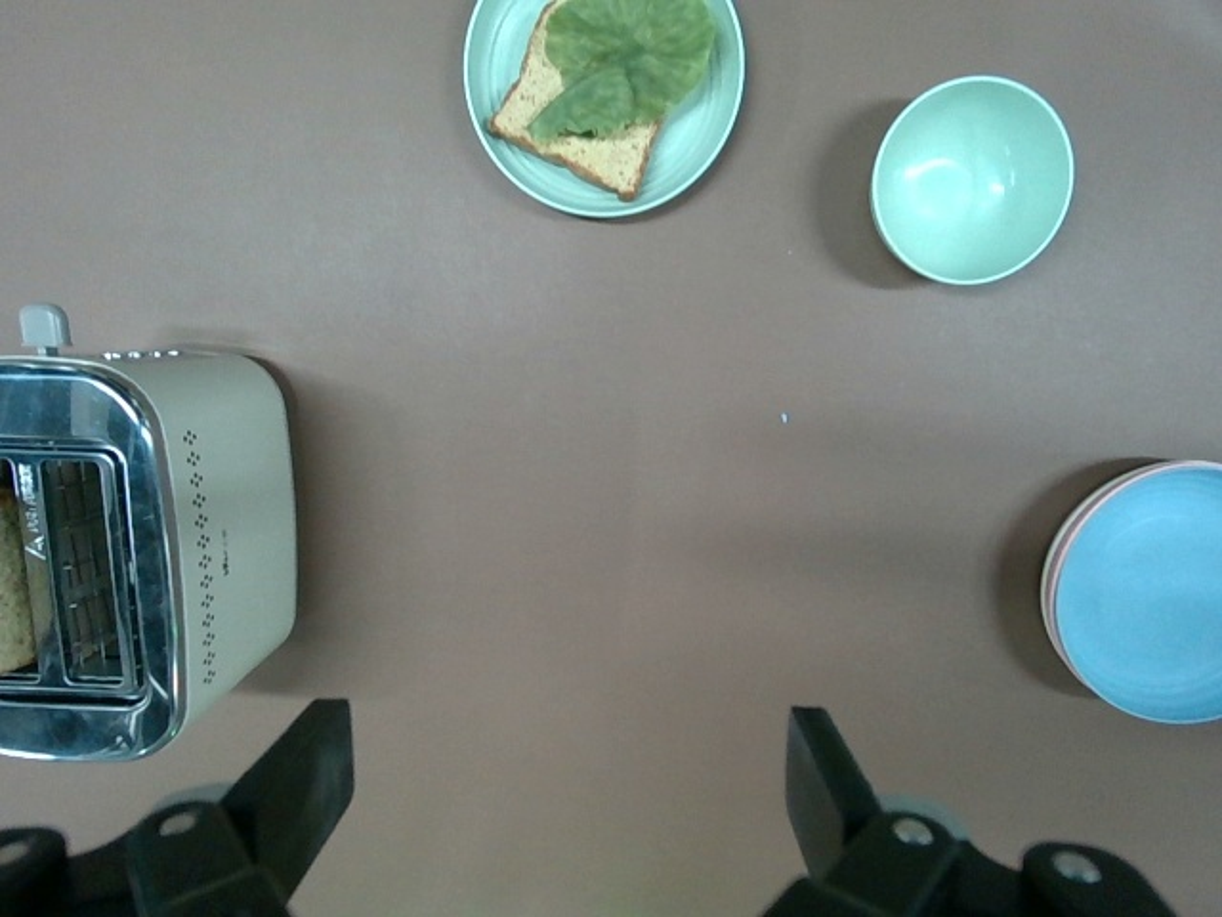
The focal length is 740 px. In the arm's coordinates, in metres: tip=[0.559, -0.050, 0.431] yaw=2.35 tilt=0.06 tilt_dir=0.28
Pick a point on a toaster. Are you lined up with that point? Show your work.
Toaster: pixel (149, 524)
Where the gripper would land: (620, 467)
Offset right in the picture ≈ -0.273 m
Offset up in the picture ≈ -0.005 m
Picture right, in the arm's axes = (cos(yaw), sin(yaw)) = (cos(2.35), sin(2.35)) = (-0.703, 0.711)
Picture up, in the arm's axes = (-sin(yaw), cos(yaw)) = (-0.711, -0.703)
Move = offset right * picture right + offset up * picture up = -0.273 * (-0.703, 0.711) + (-0.005) * (-0.711, -0.703) = (0.195, -0.191) m
New position = tip + move = (0.559, -0.050) + (0.195, -0.191) = (0.754, -0.241) m
Length of the move = sqrt(0.195^2 + (-0.191)^2) = 0.273 m
Lined up (within 0.02 m)? 0.273 >= 0.02, so no
